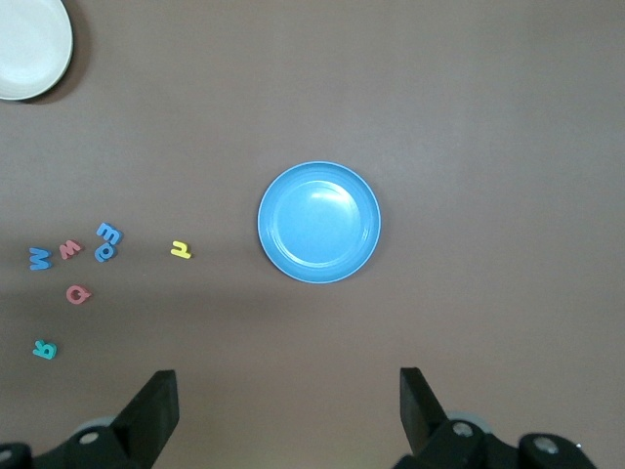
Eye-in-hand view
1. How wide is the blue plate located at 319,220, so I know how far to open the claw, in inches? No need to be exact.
8 inches
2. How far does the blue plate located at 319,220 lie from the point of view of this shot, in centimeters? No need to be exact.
63 centimeters
